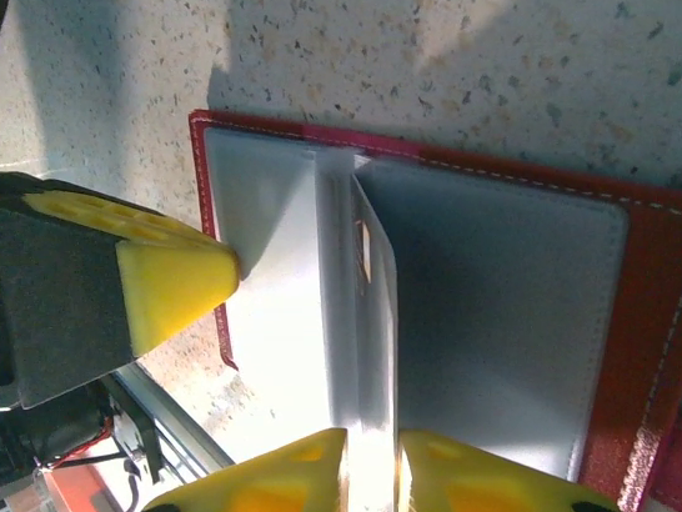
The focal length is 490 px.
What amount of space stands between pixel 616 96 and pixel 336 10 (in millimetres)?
68

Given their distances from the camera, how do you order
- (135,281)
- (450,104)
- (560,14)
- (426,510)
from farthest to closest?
(135,281) → (450,104) → (560,14) → (426,510)

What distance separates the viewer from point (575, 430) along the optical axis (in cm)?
9.2

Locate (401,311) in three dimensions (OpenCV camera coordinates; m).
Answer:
(0.015, 0.014, 0.121)

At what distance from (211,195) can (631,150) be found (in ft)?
0.434

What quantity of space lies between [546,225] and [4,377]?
0.499 ft

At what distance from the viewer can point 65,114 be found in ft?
0.946

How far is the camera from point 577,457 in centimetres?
9.4

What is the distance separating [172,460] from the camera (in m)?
0.364

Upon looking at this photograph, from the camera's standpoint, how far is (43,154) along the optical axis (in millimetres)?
351

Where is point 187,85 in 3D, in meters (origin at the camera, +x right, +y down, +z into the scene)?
(-0.054, -0.060, 0.178)

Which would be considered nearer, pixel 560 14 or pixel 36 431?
pixel 560 14

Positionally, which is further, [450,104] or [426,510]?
[450,104]

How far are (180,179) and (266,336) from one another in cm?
7.9

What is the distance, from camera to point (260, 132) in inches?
5.72

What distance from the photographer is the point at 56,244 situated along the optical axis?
0.132 metres

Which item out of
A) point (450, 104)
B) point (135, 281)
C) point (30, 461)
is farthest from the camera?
point (30, 461)

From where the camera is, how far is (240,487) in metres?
0.070

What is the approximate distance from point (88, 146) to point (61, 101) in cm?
3.3

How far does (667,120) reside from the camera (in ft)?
0.242

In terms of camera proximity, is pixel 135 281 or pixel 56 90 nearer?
pixel 135 281

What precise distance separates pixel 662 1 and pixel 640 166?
0.079 ft

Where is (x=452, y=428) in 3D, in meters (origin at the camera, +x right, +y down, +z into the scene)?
(0.028, 0.043, 0.119)
